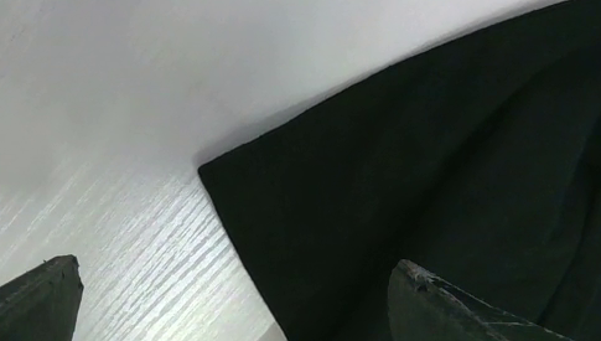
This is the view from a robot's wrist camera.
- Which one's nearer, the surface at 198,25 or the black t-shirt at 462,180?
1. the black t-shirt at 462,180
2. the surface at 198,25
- 2
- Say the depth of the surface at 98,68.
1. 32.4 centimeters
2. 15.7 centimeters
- 2
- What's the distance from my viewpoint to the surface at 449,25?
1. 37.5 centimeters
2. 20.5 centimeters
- 2
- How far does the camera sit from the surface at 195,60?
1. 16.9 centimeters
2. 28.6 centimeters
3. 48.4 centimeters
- 1
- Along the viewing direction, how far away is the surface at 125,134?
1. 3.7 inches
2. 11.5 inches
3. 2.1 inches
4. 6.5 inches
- 4
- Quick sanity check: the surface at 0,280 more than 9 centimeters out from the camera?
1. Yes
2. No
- 1
